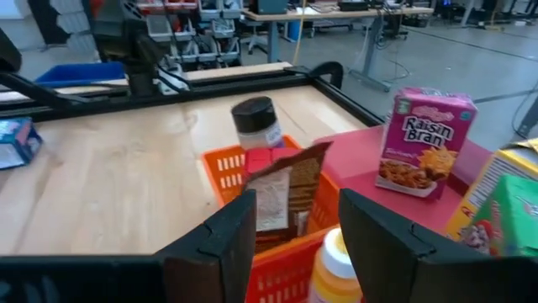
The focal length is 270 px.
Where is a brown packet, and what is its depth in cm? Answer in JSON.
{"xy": [284, 183], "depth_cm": 21.2}
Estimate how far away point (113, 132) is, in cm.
45.1
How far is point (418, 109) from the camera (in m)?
0.279
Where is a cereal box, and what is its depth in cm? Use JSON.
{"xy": [430, 120], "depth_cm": 27.7}
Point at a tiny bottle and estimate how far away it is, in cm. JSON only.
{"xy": [253, 113], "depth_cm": 26.3}
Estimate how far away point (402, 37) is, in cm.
467.7
